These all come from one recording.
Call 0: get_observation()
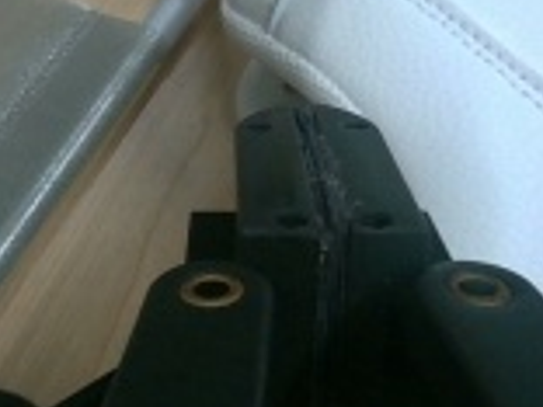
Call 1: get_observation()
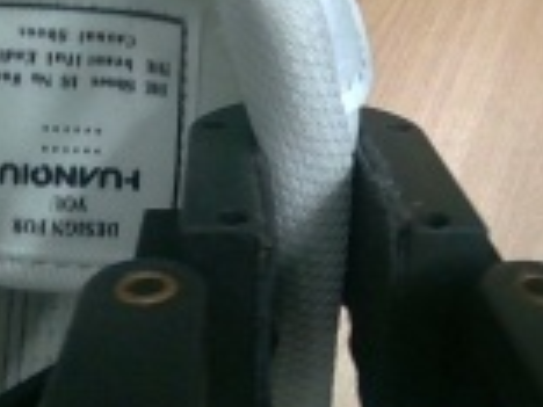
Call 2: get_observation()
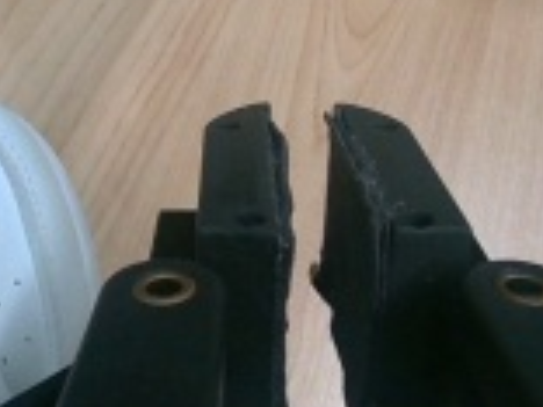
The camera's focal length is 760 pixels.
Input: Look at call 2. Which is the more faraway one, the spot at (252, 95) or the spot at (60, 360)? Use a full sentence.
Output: Comparing the spot at (252, 95) with the spot at (60, 360), the object at greater depth is the spot at (252, 95).
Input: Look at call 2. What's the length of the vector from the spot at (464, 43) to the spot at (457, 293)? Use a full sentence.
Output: The actual distance between the spot at (464, 43) and the spot at (457, 293) is close to 21.8 centimeters.
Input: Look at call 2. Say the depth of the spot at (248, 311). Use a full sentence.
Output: The distance from the camera to the spot at (248, 311) is 8.3 centimeters.
